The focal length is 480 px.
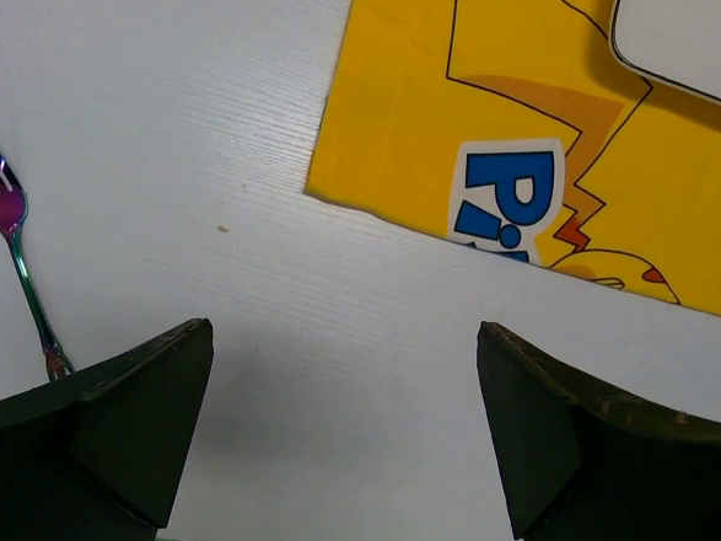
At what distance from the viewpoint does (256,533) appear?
0.324 m

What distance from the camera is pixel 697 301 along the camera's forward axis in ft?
1.212

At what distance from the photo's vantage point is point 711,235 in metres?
0.367

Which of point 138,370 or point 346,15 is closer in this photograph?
point 138,370

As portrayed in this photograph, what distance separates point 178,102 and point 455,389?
263 mm

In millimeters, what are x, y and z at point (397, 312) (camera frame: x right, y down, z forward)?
(25, 29, 330)

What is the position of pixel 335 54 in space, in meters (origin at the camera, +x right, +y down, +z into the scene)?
(-0.016, -0.138, 0.311)

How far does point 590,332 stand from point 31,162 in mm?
390

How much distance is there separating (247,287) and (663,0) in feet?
1.127

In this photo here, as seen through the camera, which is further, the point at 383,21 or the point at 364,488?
the point at 364,488

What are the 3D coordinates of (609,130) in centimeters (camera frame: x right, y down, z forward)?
(17.9, -10.0, 34.5)

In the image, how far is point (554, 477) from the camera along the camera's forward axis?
0.088 meters

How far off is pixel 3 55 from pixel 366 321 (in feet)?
0.885

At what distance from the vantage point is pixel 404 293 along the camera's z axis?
330 mm

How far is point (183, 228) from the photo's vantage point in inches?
11.92

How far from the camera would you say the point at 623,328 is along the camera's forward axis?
0.360 meters

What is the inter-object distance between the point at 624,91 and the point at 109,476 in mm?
386

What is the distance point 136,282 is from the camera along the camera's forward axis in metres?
0.300

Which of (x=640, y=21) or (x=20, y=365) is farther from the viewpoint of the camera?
(x=640, y=21)

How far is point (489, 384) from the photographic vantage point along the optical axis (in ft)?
0.442

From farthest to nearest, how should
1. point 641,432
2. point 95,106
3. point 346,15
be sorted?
point 346,15 → point 95,106 → point 641,432

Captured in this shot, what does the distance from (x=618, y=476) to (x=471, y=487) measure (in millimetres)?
314

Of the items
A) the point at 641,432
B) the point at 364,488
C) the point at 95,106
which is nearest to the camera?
the point at 641,432
